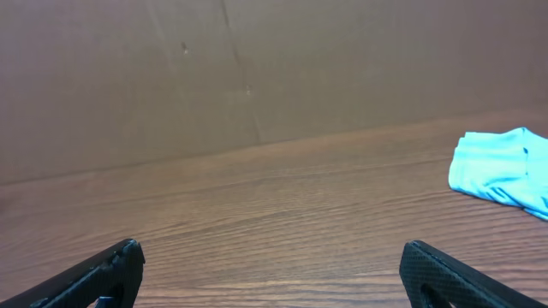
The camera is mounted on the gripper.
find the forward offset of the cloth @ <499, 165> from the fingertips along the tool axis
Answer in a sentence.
In the gripper's forward direction, the gap from the tips to the cloth @ <499, 165> measures 10.8 in.
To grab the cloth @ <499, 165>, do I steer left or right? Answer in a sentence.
In the photo, the cloth @ <499, 165> is found to the right of the gripper.
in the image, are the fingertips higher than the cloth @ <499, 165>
No.
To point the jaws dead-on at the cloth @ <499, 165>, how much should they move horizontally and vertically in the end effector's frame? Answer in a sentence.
To center the cloth @ <499, 165> on the tool axis, the gripper moves 12.5 in right and 4.1 in down.
